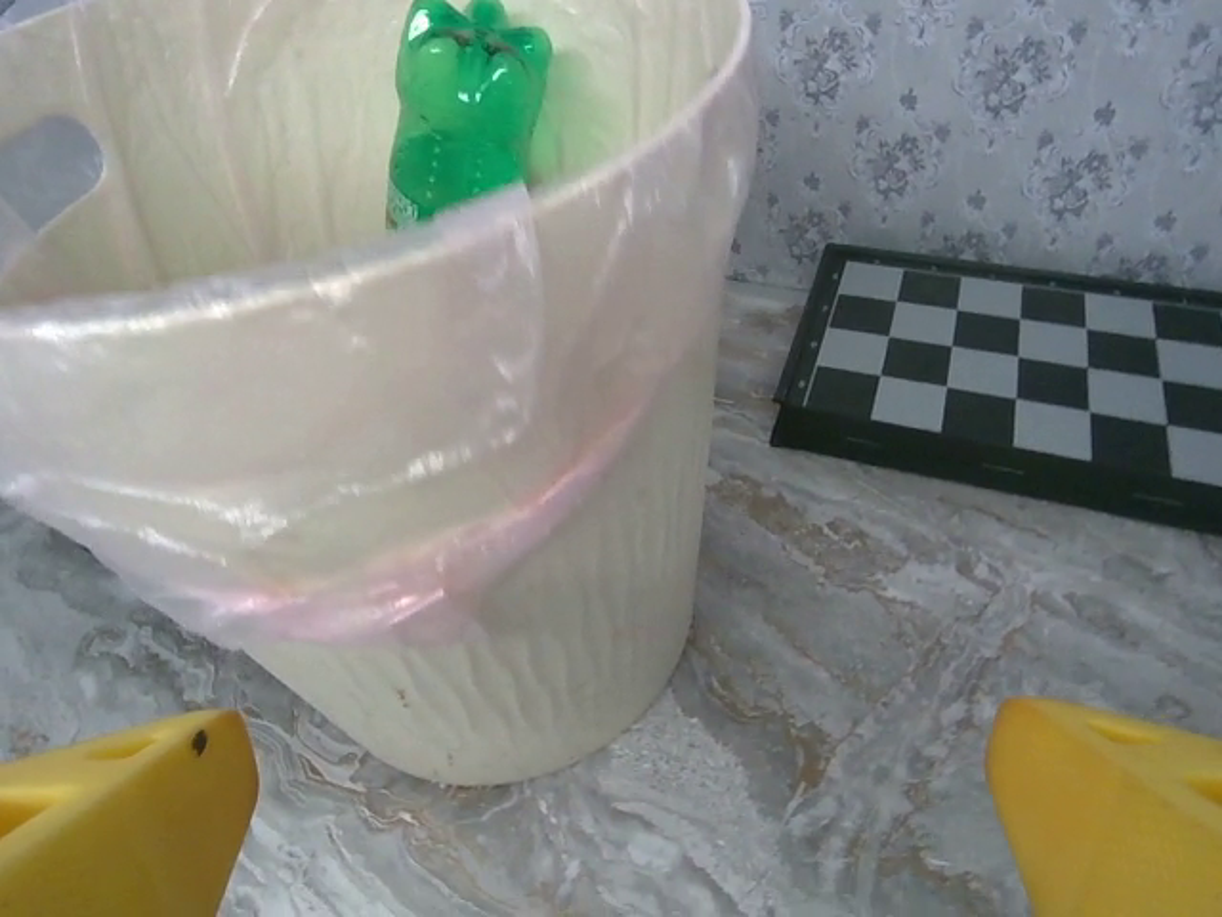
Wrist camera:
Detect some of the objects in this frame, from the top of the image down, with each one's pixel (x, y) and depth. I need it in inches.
green plastic bottle: [472, 85]; 11.0 in
black and white chessboard: [1106, 396]; 17.3 in
white trash bin: [442, 482]; 6.5 in

